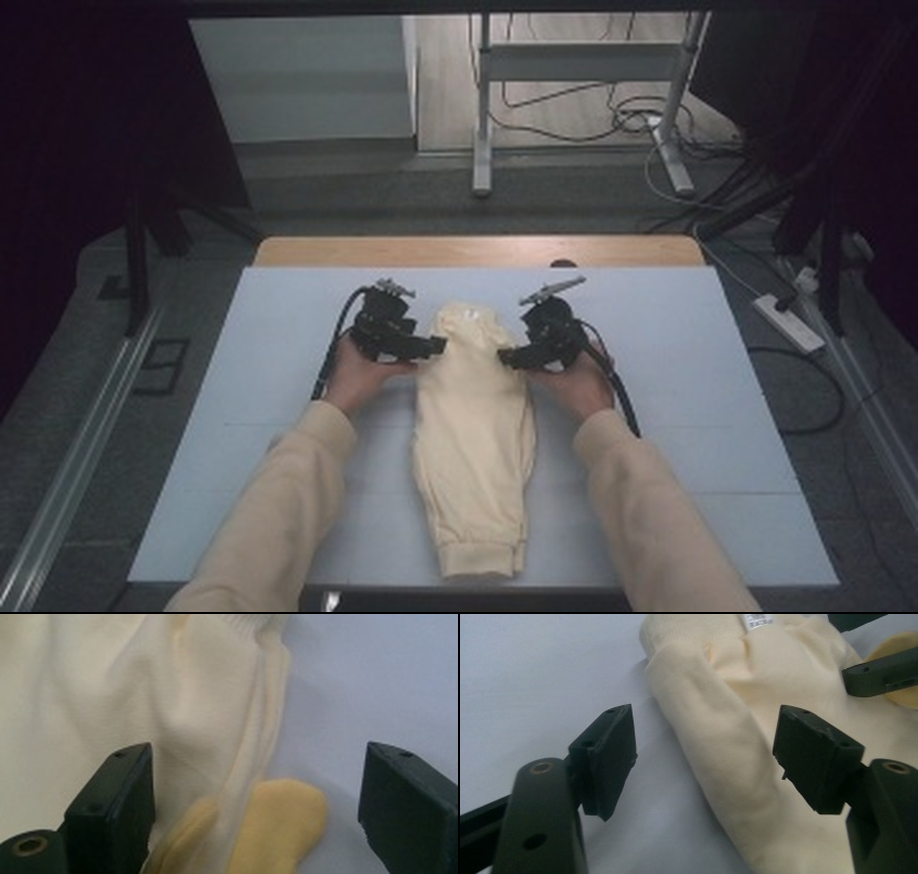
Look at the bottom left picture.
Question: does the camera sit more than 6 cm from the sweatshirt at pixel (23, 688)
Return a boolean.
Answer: True

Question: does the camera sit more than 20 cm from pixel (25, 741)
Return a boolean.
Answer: False

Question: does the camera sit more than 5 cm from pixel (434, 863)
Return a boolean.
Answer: True

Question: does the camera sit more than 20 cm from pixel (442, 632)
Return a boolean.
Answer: False

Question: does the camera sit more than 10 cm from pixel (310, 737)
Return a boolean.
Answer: True

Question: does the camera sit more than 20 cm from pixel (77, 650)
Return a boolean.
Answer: False

